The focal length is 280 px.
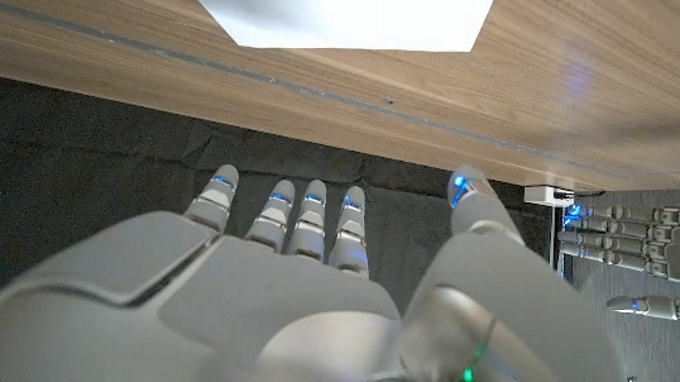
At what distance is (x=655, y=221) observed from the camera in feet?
1.18

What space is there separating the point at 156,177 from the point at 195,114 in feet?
0.59

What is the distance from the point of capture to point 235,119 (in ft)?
1.73

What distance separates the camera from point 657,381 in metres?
1.27

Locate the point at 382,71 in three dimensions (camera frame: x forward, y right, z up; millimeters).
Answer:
(286, 45, 115)

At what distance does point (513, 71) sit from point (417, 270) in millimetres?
679

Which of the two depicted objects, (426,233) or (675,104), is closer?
(675,104)

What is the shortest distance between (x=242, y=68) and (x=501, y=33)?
26.4 cm

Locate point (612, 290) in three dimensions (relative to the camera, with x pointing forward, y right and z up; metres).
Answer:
(1.372, 1.425, -0.479)

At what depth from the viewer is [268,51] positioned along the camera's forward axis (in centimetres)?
28.1

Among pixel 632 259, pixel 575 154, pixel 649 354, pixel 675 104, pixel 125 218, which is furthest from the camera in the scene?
pixel 649 354

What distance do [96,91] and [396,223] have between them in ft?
2.25

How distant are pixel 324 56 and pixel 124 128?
51.9 cm

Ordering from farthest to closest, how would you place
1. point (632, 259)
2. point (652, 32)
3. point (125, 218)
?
point (125, 218), point (632, 259), point (652, 32)

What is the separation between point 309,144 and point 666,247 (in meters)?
0.65

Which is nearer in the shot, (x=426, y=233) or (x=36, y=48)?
(x=36, y=48)

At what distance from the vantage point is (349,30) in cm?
23.0

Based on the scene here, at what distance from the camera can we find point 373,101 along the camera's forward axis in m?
0.36

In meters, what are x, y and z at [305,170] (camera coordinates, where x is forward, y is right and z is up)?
(0.708, -0.084, 0.049)

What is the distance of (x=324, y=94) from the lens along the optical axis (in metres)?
0.36

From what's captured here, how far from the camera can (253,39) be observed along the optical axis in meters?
0.26

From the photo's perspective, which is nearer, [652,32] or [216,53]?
[652,32]

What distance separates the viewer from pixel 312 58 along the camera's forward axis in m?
0.28
